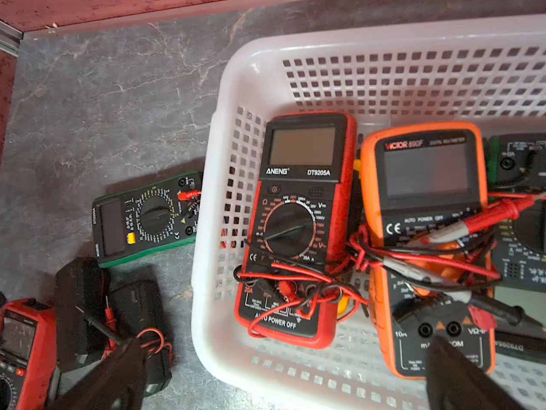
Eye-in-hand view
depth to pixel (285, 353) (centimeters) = 25
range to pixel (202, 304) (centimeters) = 25
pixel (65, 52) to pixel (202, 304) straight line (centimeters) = 48
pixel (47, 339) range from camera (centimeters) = 39
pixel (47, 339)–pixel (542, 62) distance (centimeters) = 58
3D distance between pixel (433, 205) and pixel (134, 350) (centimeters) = 19
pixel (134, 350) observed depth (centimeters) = 9
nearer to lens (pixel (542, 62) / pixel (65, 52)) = pixel (542, 62)
